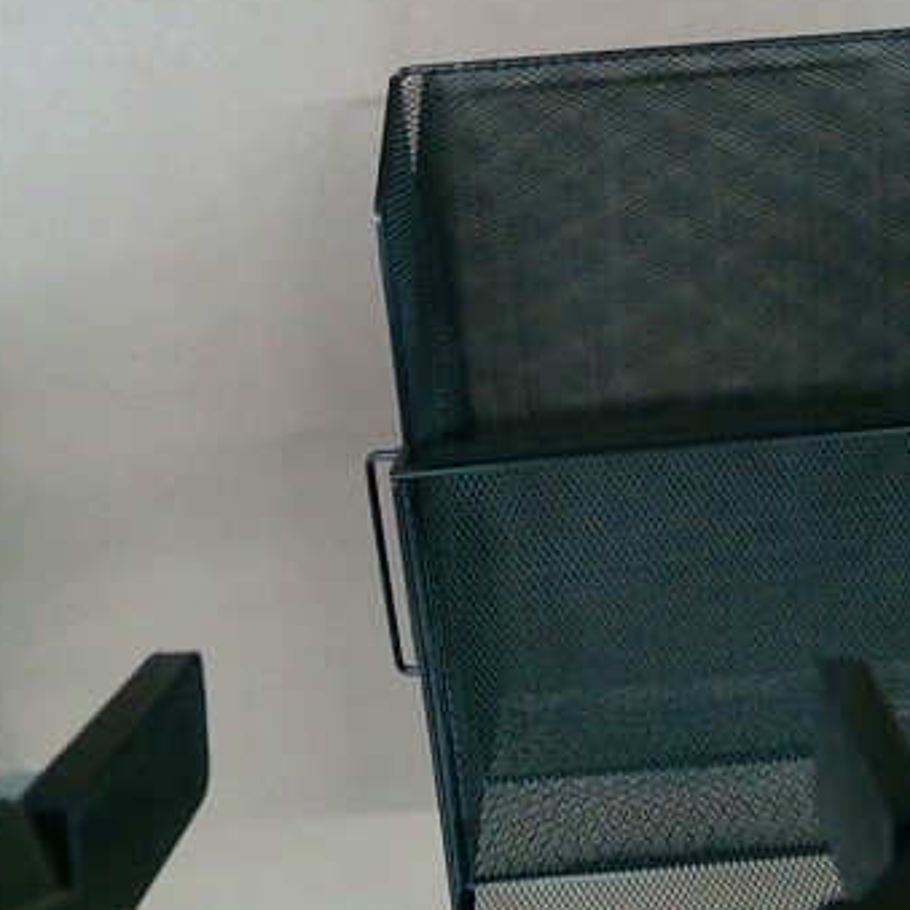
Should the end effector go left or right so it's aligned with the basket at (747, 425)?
right
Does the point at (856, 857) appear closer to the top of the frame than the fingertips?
no
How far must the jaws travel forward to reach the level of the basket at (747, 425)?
19.9 cm
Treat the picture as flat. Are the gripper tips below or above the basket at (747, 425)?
below
